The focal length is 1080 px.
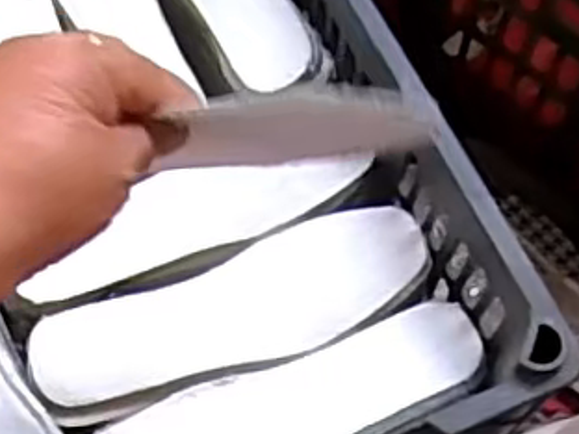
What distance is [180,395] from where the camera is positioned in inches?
23.88

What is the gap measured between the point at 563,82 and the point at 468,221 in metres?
0.221

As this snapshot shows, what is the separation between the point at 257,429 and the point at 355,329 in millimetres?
83

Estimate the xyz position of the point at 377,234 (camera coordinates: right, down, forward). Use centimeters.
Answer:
(5.2, 1.0, 64.3)

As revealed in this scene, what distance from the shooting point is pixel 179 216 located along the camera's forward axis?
648 millimetres

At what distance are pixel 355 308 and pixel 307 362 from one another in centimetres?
4.2

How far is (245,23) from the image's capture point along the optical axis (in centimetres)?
68.6

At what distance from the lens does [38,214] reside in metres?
0.324

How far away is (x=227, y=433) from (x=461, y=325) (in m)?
0.146

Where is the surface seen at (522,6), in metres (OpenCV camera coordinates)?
(0.152, -0.138, 0.715)

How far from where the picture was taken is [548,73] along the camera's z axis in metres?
0.768

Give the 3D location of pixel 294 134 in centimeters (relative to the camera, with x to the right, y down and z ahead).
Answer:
(0.1, -2.9, 38.2)

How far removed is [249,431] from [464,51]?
1.184ft

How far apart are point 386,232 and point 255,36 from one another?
15.2cm

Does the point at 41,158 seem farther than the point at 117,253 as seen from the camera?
No

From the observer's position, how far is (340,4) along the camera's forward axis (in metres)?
0.646

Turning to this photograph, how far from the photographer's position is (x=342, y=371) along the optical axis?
0.617 m

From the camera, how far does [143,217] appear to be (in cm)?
64.4

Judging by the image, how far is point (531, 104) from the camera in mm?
813

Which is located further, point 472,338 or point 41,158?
point 472,338
